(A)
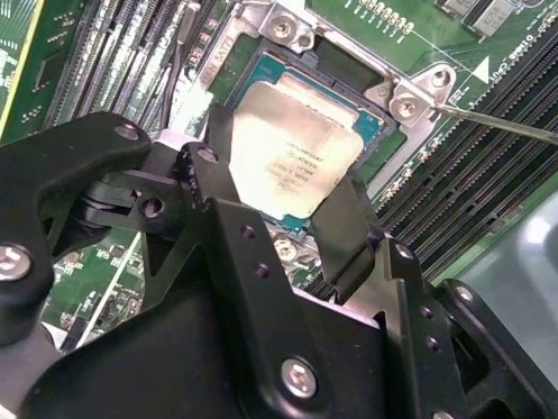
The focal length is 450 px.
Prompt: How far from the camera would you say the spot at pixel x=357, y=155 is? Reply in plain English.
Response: Along the camera's viewing axis, the spot at pixel x=357, y=155 is 151 mm out.

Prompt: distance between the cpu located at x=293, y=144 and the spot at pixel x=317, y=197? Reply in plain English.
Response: Straight-line distance, the cpu located at x=293, y=144 to the spot at pixel x=317, y=197: 22 mm.

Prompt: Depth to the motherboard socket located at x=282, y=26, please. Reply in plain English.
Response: In camera coordinates, the motherboard socket located at x=282, y=26 has a depth of 129 mm.

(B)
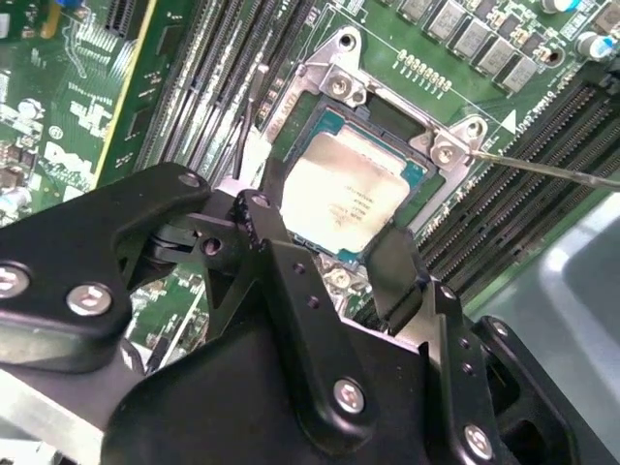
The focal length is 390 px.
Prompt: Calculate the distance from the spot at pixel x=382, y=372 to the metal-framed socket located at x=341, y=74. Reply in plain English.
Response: The spot at pixel x=382, y=372 and the metal-framed socket located at x=341, y=74 are 96 mm apart.

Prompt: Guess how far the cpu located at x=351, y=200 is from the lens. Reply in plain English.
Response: The estimated depth of the cpu located at x=351, y=200 from the camera is 151 mm.

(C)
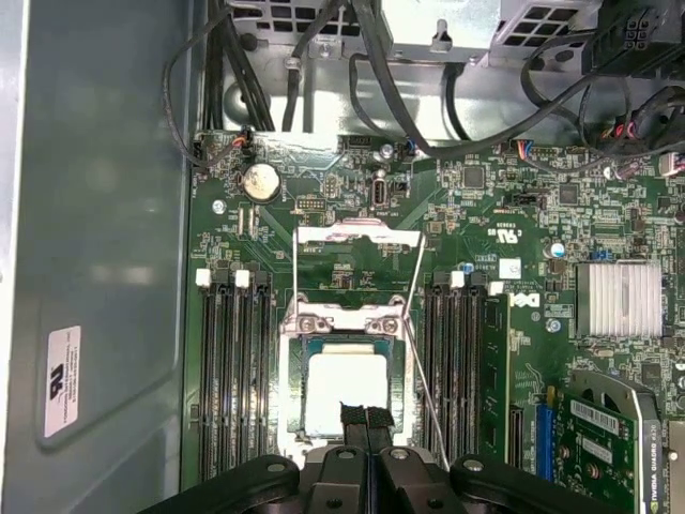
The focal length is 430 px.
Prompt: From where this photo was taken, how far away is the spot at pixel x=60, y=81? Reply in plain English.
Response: The camera is separated from the spot at pixel x=60, y=81 by 121 mm.

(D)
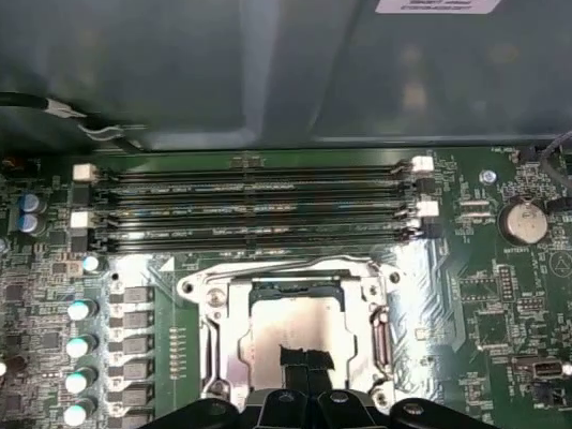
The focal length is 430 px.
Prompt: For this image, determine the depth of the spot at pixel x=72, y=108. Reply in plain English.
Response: The spot at pixel x=72, y=108 sits 160 mm from the camera.

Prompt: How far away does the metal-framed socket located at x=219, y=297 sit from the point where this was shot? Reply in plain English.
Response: The camera depth at the metal-framed socket located at x=219, y=297 is 188 mm.

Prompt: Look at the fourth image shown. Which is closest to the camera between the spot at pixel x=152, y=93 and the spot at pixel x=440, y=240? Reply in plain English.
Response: Between the spot at pixel x=152, y=93 and the spot at pixel x=440, y=240, the one more in the foreground is the spot at pixel x=152, y=93.

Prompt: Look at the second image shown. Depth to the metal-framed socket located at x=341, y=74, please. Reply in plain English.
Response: The metal-framed socket located at x=341, y=74 appears at a camera distance of 130 mm.

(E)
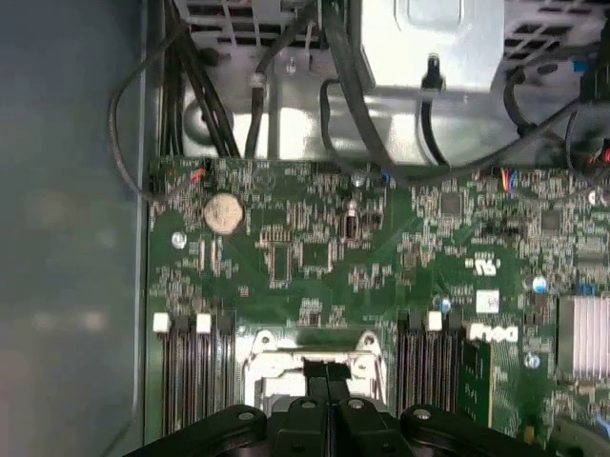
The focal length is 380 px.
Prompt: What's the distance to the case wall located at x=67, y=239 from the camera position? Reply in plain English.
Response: From the lens, the case wall located at x=67, y=239 is about 131 mm away.

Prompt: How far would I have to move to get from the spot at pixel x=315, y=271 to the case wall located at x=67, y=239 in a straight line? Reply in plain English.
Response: The segment joining the spot at pixel x=315, y=271 and the case wall located at x=67, y=239 has a length of 118 mm.

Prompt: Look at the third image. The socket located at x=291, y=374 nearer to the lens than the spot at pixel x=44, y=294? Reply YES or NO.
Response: NO

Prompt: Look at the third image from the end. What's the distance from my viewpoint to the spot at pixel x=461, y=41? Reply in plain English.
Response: The camera sees the spot at pixel x=461, y=41 at a depth of 168 mm.

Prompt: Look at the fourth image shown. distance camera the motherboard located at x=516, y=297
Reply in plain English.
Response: The camera sees the motherboard located at x=516, y=297 at a depth of 205 mm.

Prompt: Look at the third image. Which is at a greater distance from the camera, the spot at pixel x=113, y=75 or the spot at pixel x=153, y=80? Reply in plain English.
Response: Of the spot at pixel x=113, y=75 and the spot at pixel x=153, y=80, the one with the larger depth is the spot at pixel x=153, y=80.

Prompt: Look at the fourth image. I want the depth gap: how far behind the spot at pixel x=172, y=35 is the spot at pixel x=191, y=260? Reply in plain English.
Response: The depth gap between the spot at pixel x=172, y=35 and the farther spot at pixel x=191, y=260 is 77 mm.

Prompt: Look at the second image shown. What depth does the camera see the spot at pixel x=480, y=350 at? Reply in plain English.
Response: The spot at pixel x=480, y=350 sits 97 mm from the camera.

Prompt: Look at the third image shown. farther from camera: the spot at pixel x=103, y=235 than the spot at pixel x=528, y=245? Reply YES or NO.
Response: NO

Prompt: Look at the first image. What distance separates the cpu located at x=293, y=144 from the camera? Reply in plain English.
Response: The camera is separated from the cpu located at x=293, y=144 by 148 mm.

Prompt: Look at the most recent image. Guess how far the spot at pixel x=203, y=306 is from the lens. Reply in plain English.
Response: Along the camera's viewing axis, the spot at pixel x=203, y=306 is 202 mm out.

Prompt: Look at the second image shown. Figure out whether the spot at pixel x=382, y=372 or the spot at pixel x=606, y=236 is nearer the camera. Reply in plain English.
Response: Comparing how far the spot at pixel x=606, y=236 and the spot at pixel x=382, y=372 are from the camera, the nearer is the spot at pixel x=382, y=372.

